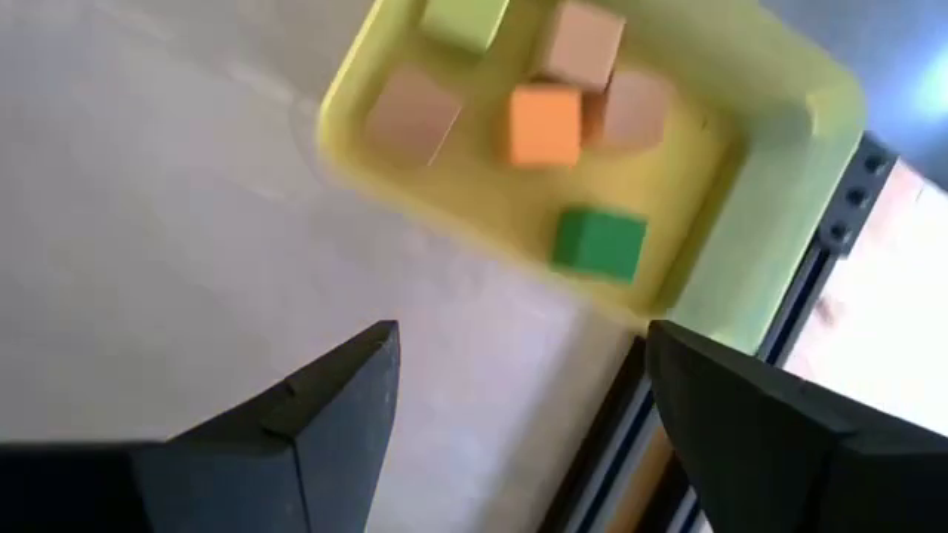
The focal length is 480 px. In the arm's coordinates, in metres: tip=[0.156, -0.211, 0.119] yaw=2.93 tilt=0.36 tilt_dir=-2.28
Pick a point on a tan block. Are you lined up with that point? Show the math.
Tan block: at (412, 116)
Going straight down, the gripper lands at: (448, 295)
Gap right in the image: about -0.019 m
Gap up in the image: about 0.075 m
Image right, in the arm's axes = (cos(yaw), sin(yaw)) = (cos(2.93), sin(2.93)) = (-0.978, 0.210)
Image up, in the arm's axes = (-sin(yaw), cos(yaw)) = (-0.210, -0.978)
Move = gap right * image right + gap up * image up = -0.019 * (-0.978, 0.210) + 0.075 * (-0.210, -0.978) = (0.003, -0.077) m
New position = tip + move = (0.156, -0.211) + (0.003, -0.077) = (0.159, -0.288) m
Length of the move = sqrt(0.003^2 + (-0.077)^2) = 0.077 m
Lined up (within 0.02 m)? 0.077 >= 0.02, so no
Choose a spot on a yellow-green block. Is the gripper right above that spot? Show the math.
Yellow-green block: at (465, 24)
Going straight down, the gripper lands at: (448, 295)
Gap right in the image: about 0.001 m
Gap up in the image: about 0.111 m
Image right, in the arm's axes = (cos(yaw), sin(yaw)) = (cos(2.93), sin(2.93)) = (-0.978, 0.210)
Image up, in the arm's axes = (-sin(yaw), cos(yaw)) = (-0.210, -0.978)
Move = gap right * image right + gap up * image up = 0.001 * (-0.978, 0.210) + 0.111 * (-0.210, -0.978) = (-0.024, -0.108) m
New position = tip + move = (0.156, -0.211) + (-0.024, -0.108) = (0.132, -0.319) m
Length of the move = sqrt((-0.024)^2 + (-0.108)^2) = 0.111 m
Lined up (within 0.02 m)? 0.111 >= 0.02, so no
